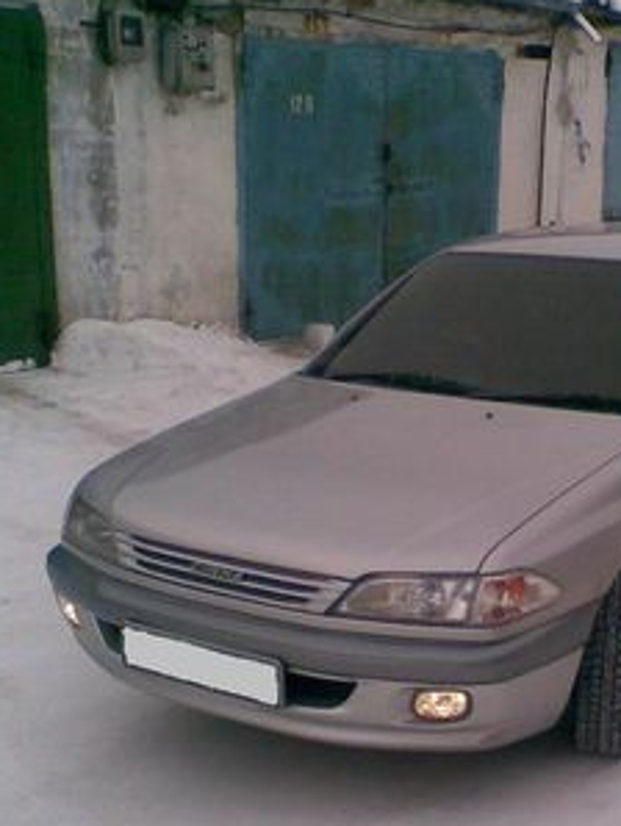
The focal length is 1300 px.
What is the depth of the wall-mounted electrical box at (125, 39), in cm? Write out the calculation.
Endpoints: (121, 7), (121, 65)
True size ≈ 33.9 cm
Apparent size = 65 − 7 = 58 px
Depth = focal length × true size ÷ apparent size = 1300 × 33.9 ÷ 58 = 759.8 cm
